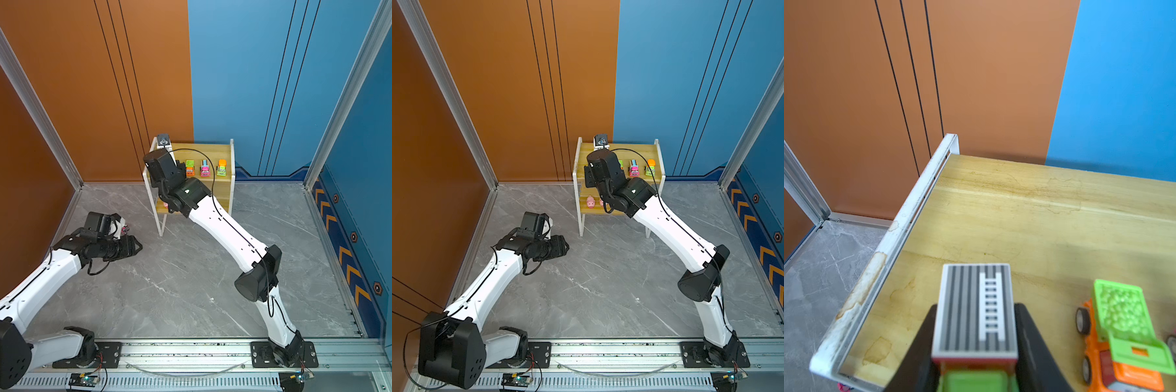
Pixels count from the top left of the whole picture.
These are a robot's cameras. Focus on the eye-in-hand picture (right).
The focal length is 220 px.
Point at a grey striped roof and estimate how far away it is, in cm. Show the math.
Pixel: (973, 289)
Endpoints: (937, 311), (1013, 311)
Apparent size = 1013 - 937 = 76 px
Actual size ≈ 2.5 cm
Distance = focal length · actual size / apparent size = 220 · 2.5 / 76 = 7.2 cm
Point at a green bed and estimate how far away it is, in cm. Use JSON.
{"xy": [1120, 325], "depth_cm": 10.7}
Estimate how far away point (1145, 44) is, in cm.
28.9
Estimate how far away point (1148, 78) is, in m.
0.312
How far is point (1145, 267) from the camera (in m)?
0.157
